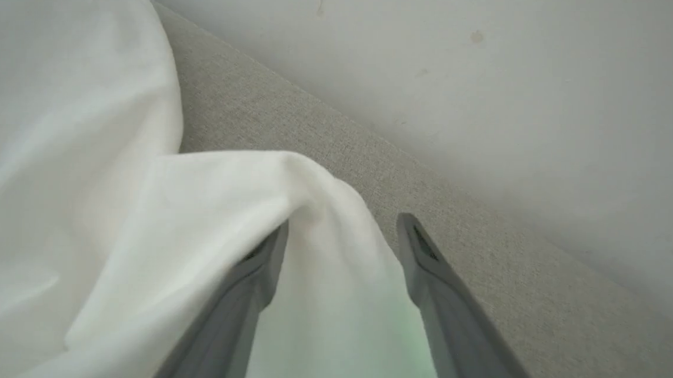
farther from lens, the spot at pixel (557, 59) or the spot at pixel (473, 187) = the spot at pixel (473, 187)
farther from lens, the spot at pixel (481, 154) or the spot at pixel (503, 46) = the spot at pixel (481, 154)
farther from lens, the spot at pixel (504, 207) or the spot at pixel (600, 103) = the spot at pixel (504, 207)
